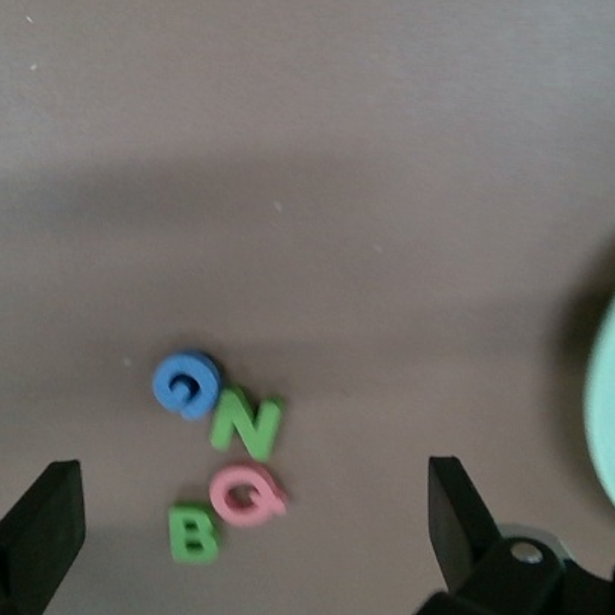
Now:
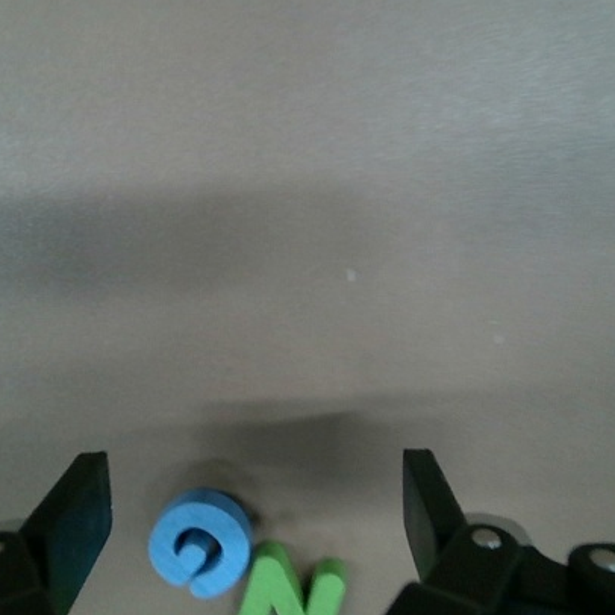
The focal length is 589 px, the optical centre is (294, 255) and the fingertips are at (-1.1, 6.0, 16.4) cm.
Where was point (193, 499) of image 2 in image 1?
[182, 354]
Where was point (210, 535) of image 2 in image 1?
[193, 379]
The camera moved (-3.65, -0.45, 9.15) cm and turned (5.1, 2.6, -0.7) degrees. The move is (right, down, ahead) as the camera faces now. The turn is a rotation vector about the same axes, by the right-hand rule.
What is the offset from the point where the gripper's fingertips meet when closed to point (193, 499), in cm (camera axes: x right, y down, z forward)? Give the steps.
In image 1: (182, 354)
Lens distortion: small
Without the rotation = (182, 354) rotated by (-5.1, -2.6, 0.7) degrees = (150, 409)
Parallax in y = 409 − 499 = -90 px
Pixels from centre = 409 − 255 = 154 px
Depth = (focal length × move down − pixels from centre × move ahead) / parallax = (589 × (-0.45) − 154 × 9.15) / (-90) = (-265.05 − 1409.1) / (-90) = -1674.15 / (-90) = 18.6 cm
Right of the camera = (x − centre x) × depth / focal length = (193 − 294) × 18.6 / 589 = -3.2 cm
Down from the camera = (y − centre y) × depth / focal length = (499 − 255) × 18.6 / 589 = 7.7 cm
From the fingertips = (right, down, depth) − fingertips = (-3.2, 7.7, 18.6) − (-1.1, 6.0, 16.4) = (-2.1, 1.7, 2.2) cm
Would the fingertips close on that exact spot? no
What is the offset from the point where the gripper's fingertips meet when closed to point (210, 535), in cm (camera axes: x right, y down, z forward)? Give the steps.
In image 1: (193, 379)
Lens distortion: small
Without the rotation = (193, 379) rotated by (-5.1, -2.6, 0.7) degrees = (161, 435)
Parallax in y = 435 − 535 = -100 px
Pixels from centre = 435 − 255 = 180 px
Depth = (focal length × move down − pixels from centre × move ahead) / parallax = (589 × (-0.45) − 180 × 9.15) / (-100) = (-265.05 − 1647) / (-100) = -1912.05 / (-100) = 19.1 cm
Right of the camera = (x − centre x) × depth / focal length = (210 − 294) × 19.1 / 589 = -2.7 cm
Down from the camera = (y − centre y) × depth / focal length = (535 − 255) × 19.1 / 589 = 9.1 cm
From the fingertips = (right, down, depth) − fingertips = (-2.7, 9.1, 19.1) − (-1.1, 6.0, 16.4) = (-1.6, 3.1, 2.7) cm
Would the fingertips close on that exact spot? no
